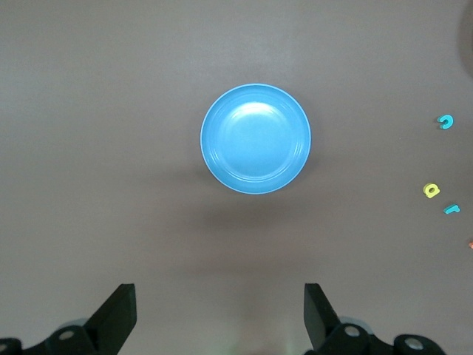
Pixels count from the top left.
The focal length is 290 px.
* **object width the blue plate @ (255, 133) (centimeters):** 19.6
* **camera-to-blue plate @ (255, 133) distance (centimeters):** 52.6
